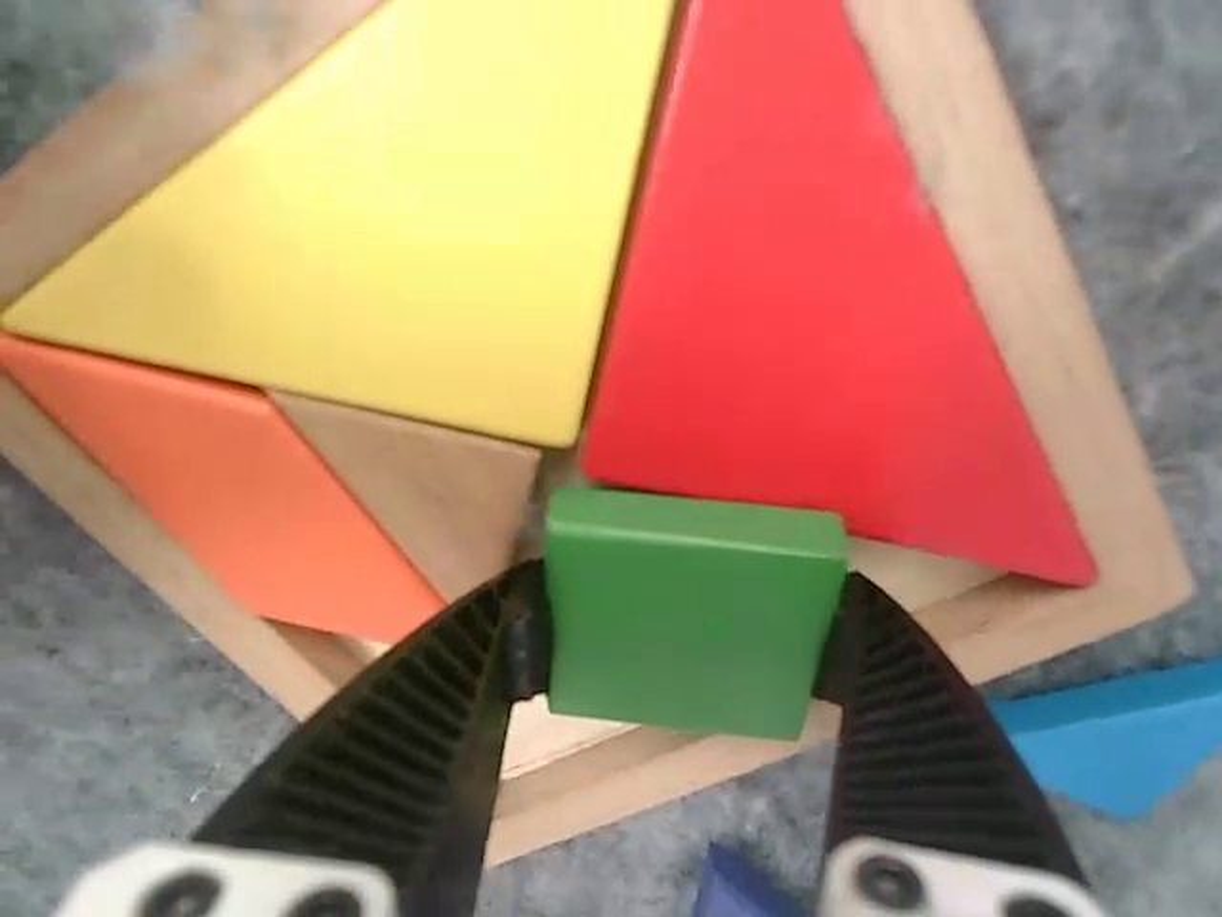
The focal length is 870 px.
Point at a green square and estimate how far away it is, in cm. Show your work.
Position in the image: (692, 612)
Edges: (548, 600), (829, 629)
Size in pixels = sqrt((829 - 548)^2 + (629 - 600)^2) = 282 px
Actual size: about 3.5 cm
Depth = focal length * actual size / size in pixels = 870 * 3.5 / 282 = 10.8 cm
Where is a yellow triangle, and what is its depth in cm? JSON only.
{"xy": [403, 230], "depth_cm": 9.8}
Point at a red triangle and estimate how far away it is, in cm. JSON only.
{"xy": [802, 325], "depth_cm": 9.9}
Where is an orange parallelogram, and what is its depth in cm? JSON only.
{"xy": [193, 480], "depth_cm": 11.7}
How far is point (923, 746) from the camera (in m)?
0.09
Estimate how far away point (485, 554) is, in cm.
12.0
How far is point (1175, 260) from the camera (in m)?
0.10
